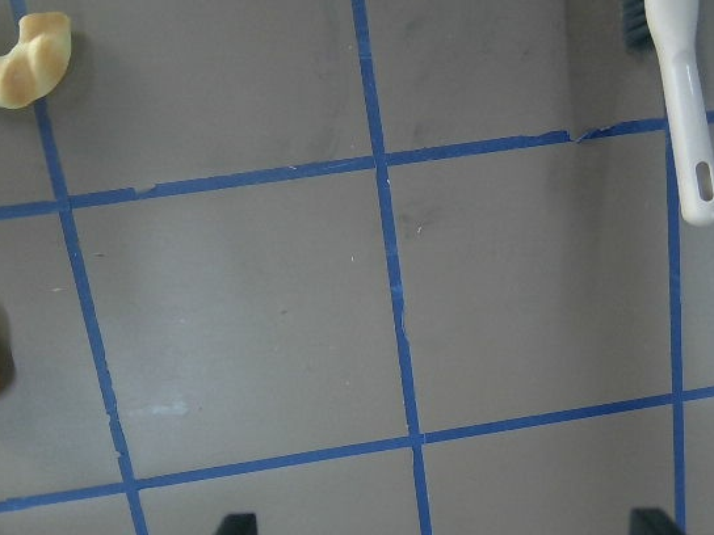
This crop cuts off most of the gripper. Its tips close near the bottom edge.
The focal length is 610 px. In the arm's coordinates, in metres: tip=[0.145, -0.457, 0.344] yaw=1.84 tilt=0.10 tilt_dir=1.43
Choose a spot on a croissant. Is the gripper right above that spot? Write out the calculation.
Croissant: at (24, 62)
Spot straight below the gripper: (373, 316)
Gap right in the image ≈ -0.237 m
Gap up in the image ≈ 0.192 m
Image right, in the arm's axes = (cos(yaw), sin(yaw)) = (cos(1.84), sin(1.84)) = (-0.266, 0.964)
Image up, in the arm's axes = (-sin(yaw), cos(yaw)) = (-0.964, -0.266)
Move = gap right × image right + gap up × image up = -0.237 × (-0.266, 0.964) + 0.192 × (-0.964, -0.266) = (-0.122, -0.280) m
New position = tip + move = (0.145, -0.457) + (-0.122, -0.280) = (0.023, -0.737) m
Distance to move = √((-0.122)² + (-0.280)²) = 0.305 m
Lined up (within 0.02 m)? 0.305 ≥ 0.02, so no
